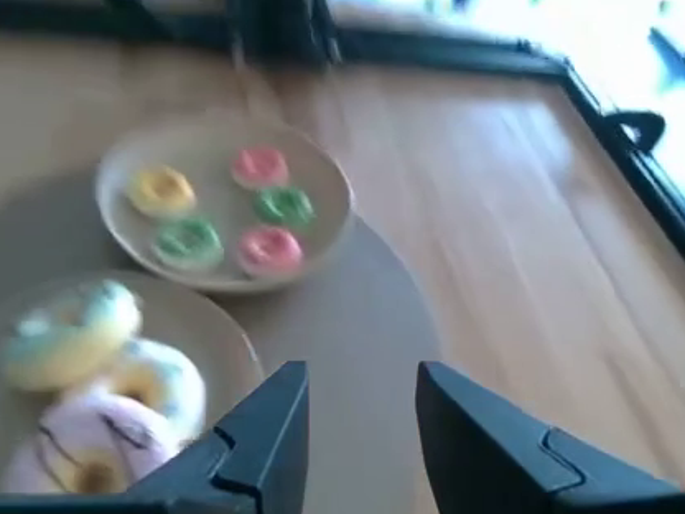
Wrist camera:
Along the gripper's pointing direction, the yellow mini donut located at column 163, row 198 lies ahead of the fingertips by 31.4 centimeters.
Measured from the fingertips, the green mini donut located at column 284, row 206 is 33.2 centimeters away.
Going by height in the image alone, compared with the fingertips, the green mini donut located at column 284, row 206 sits higher.
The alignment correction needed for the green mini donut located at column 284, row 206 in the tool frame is 4.0 centimeters to the left and 3.1 centimeters down.
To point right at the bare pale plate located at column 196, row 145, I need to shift 11.7 centimeters to the left and 1.2 centimeters up.
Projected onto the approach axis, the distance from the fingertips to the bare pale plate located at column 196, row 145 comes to 37.7 centimeters.
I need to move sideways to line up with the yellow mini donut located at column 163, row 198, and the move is 13.2 centimeters to the left.
